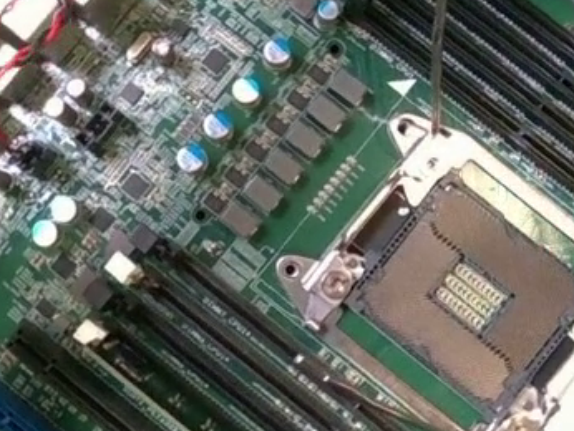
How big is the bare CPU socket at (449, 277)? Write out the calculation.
True span ≈ 5.9 cm
Edge pixels: (395, 232), (546, 358)
Span in pixels = √((546 − 395)² + (358 − 232)²) = 197 px
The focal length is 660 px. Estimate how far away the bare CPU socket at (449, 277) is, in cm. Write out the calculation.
Distance = focal length × true span / span in pixels = 660 × 5.9 / 197 = 19.8 cm
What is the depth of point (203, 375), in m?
0.197
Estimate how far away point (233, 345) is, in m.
0.197
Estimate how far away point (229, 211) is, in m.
0.197
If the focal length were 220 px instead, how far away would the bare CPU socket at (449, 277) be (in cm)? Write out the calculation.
Distance = focal length × true span / span in pixels = 220 × 5.9 / 197 = 6.6 cm
